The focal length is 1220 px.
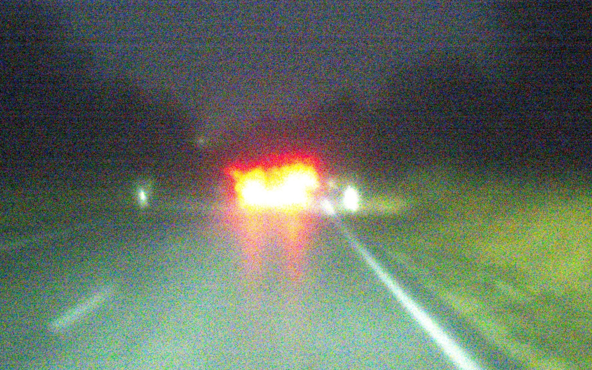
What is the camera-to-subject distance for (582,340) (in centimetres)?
1185

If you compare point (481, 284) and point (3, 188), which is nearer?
point (481, 284)

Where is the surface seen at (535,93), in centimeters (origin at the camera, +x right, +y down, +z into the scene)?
(677, -258, 3444)

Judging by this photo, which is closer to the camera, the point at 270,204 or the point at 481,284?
the point at 481,284

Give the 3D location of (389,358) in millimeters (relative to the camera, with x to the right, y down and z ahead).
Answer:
(780, 1449, 10214)

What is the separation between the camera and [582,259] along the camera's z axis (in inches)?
754

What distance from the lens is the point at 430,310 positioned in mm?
13686

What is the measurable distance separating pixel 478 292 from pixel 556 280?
365cm

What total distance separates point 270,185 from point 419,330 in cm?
2825

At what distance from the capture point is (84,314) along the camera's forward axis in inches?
519

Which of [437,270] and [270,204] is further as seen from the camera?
[270,204]

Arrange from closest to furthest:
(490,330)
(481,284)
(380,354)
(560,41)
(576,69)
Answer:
(380,354)
(490,330)
(481,284)
(576,69)
(560,41)

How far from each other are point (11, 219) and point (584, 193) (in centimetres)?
1902

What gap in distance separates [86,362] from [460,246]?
60.1 feet

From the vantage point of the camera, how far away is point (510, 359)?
10.1 metres

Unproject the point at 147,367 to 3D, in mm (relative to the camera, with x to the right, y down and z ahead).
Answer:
(-1151, 1405, 9416)

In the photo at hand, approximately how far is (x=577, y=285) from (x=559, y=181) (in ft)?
44.8

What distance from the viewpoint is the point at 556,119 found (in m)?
30.2

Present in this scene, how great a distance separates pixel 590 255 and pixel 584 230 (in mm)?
3398

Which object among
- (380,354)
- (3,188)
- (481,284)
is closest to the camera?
(380,354)

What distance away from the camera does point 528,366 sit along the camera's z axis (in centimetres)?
1004

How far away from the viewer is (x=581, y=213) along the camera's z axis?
24279mm

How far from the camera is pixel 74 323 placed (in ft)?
40.8
